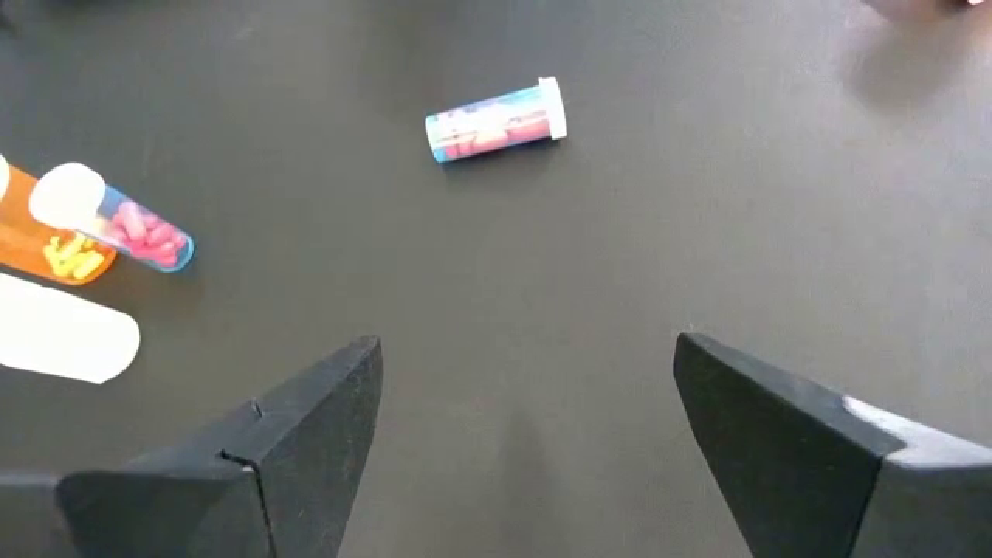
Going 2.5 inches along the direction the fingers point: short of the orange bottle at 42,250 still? yes
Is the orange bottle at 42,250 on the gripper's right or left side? left
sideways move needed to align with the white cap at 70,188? left by 180 millimetres
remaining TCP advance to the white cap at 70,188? 104 millimetres
